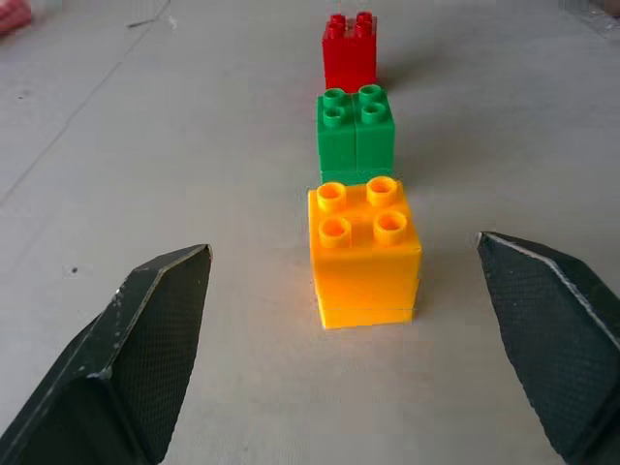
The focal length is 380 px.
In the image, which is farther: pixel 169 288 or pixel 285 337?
pixel 285 337

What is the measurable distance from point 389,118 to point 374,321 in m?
0.08

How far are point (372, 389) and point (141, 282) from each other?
0.251ft

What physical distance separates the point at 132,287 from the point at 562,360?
0.08 meters

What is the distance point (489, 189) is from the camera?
16.4 centimetres

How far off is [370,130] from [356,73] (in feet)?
0.29

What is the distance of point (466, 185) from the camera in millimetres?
168

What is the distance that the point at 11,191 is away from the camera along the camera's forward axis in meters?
0.20

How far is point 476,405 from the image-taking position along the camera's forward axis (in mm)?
103

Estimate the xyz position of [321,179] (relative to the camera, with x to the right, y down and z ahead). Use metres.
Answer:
(0.005, -0.026, 0.183)

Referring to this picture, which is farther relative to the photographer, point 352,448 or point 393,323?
point 393,323

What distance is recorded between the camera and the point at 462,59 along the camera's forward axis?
0.25m

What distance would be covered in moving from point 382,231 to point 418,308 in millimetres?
42

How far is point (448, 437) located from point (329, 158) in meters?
0.11

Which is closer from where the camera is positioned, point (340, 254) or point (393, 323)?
point (340, 254)

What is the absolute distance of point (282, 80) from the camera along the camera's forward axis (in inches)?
10.04

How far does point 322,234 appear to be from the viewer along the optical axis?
0.348 ft

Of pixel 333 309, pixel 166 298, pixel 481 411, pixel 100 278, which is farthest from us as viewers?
pixel 100 278

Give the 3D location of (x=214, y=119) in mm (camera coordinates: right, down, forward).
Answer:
(-58, -69, 230)

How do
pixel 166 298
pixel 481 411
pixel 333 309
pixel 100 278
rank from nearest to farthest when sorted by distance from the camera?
pixel 166 298 → pixel 481 411 → pixel 333 309 → pixel 100 278

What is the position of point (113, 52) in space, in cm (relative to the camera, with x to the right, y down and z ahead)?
(-17.0, -15.7, 32.5)

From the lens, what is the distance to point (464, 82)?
0.23 m

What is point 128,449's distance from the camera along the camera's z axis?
63 millimetres
